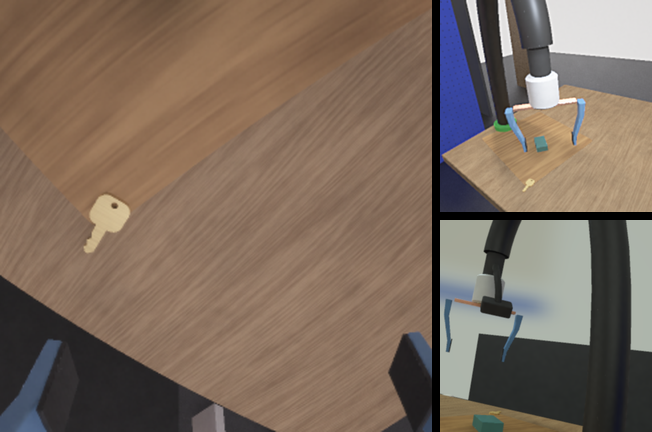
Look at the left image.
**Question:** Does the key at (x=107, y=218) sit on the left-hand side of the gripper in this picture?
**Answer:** Yes

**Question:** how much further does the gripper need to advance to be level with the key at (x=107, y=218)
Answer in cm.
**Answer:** The key at (x=107, y=218): 11.1 cm.

